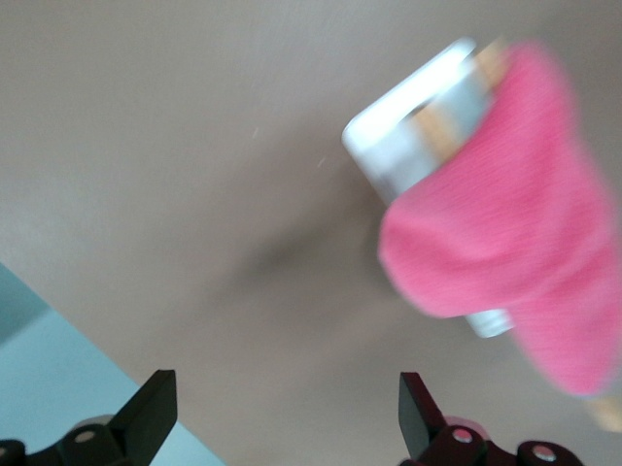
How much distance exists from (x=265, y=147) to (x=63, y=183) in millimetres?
168

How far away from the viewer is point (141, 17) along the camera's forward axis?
0.257 metres

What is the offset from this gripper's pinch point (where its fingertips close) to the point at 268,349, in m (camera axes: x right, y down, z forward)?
(-0.034, 0.046, 0.201)

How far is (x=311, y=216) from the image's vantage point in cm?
31.2

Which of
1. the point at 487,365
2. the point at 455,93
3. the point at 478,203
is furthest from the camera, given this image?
the point at 487,365

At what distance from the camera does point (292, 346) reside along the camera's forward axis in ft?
1.191

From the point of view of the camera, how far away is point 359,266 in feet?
1.078

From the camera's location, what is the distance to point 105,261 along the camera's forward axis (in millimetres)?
330

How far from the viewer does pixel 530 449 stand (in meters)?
0.097

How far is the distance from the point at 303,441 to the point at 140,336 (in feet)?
0.686

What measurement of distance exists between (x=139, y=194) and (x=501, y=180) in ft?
0.890

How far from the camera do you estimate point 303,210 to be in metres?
0.310

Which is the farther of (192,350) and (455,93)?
(192,350)

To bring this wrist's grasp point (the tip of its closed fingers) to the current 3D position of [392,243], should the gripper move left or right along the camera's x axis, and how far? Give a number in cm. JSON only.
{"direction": "right", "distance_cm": 6.4}

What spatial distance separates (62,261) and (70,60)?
6.61 inches

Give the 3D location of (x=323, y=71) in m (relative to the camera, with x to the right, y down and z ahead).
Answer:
(0.007, -0.119, 0.269)

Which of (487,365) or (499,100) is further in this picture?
(487,365)

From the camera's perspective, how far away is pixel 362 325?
35.3 cm

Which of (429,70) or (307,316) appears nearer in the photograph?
(429,70)

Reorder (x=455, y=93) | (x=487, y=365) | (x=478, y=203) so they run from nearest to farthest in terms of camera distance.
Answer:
(x=478, y=203) < (x=455, y=93) < (x=487, y=365)

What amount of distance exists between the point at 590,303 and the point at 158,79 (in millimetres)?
368

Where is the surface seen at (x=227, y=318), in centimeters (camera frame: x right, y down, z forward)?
(-8.1, 7.7, 35.2)

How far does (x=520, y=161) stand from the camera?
0.245 meters

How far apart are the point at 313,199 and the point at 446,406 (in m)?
0.263

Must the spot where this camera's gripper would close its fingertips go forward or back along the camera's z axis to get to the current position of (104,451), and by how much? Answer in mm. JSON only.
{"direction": "back", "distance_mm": 68}

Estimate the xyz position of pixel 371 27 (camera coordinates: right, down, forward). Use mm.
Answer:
(40, -144, 258)

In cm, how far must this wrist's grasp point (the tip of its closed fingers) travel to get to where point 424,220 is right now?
14.1
